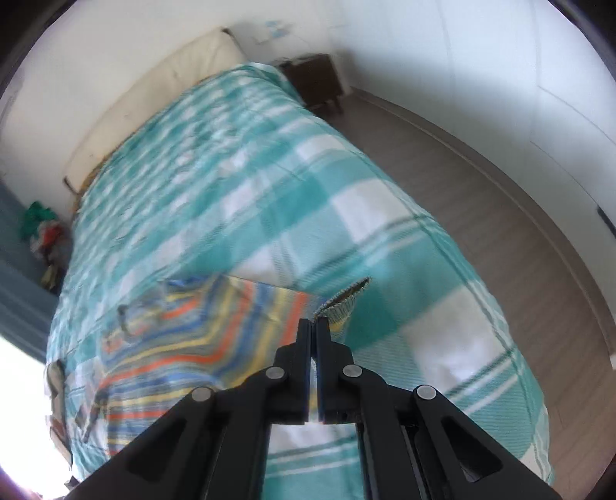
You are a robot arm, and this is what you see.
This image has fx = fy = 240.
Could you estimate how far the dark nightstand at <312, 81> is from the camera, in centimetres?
114.3 cm
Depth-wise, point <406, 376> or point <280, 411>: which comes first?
point <280, 411>
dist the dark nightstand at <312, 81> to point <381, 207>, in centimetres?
137.5 cm
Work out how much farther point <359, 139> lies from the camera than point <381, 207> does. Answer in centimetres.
94.1 cm
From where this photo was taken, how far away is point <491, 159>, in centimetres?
70.5 cm
